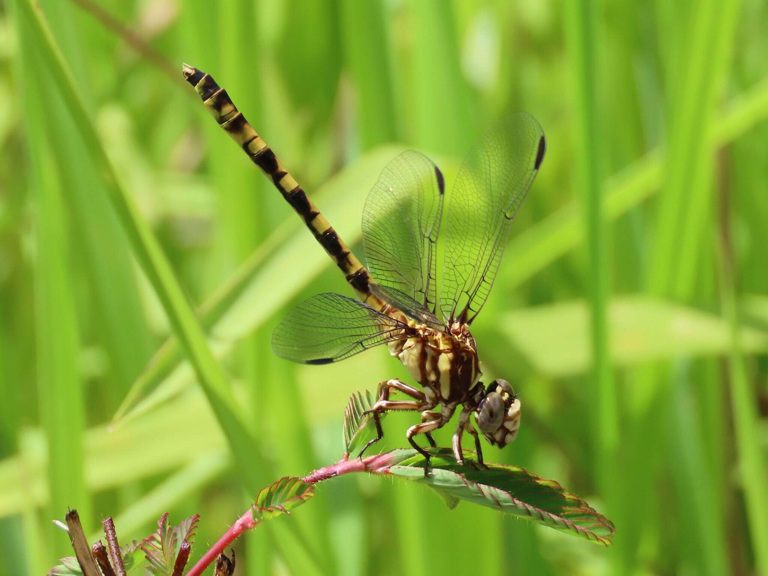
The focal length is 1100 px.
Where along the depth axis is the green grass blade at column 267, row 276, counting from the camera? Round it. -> about 6 in
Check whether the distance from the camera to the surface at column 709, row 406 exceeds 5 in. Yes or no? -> yes
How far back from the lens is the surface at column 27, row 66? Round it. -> about 6 in
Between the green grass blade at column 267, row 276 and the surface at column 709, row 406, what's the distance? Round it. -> about 4 in
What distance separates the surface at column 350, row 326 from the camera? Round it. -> about 6 in
